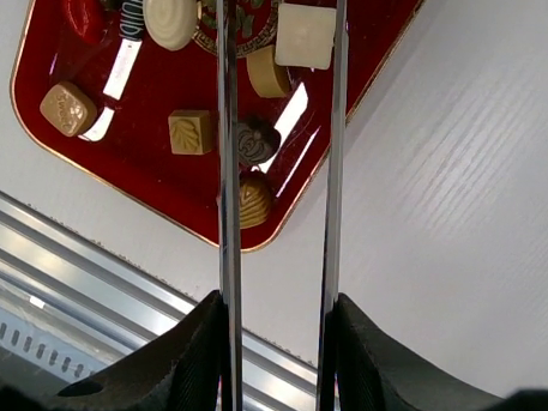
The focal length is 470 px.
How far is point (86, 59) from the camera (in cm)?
25.7
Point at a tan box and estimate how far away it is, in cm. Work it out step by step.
Location: (191, 127)
Opposite edges: (169, 132), (212, 132)
Apparent size = 212 − 169 = 43 px
True size ≈ 2.3 cm
Depth = focal length × true size / apparent size = 470 × 2.3 / 43 = 25.1 cm
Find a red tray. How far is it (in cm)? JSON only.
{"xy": [132, 159], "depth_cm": 27.8}
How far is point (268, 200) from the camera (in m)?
0.265
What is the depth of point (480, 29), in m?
0.224
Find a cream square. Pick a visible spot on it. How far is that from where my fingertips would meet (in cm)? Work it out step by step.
Where the fingertips would meet: at (278, 300), depth ≈ 14.9 cm
Cream square: at (305, 28), depth ≈ 21.9 cm
Ahead = object depth − fingertip depth = 21.9 − 14.9 = 7.0 cm
Right of the fingertips ≈ 1.1 cm
Down from the fingertips ≈ -11.9 cm
Straight-line distance = √(ahead² + right² + down²) = √(7.0² + 1.1² + (-11.9)²) = 13.8 cm
